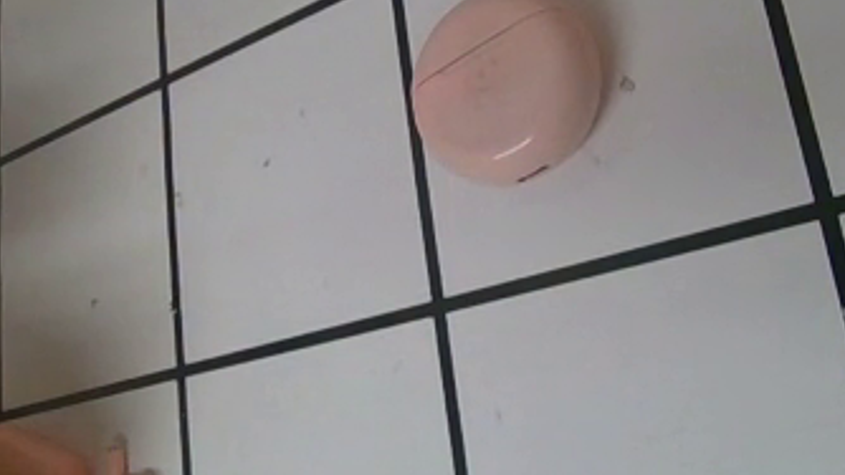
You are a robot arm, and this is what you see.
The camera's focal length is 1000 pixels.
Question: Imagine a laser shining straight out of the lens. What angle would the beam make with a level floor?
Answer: About 54°

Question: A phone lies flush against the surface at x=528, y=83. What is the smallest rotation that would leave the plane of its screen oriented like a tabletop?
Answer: About 8°

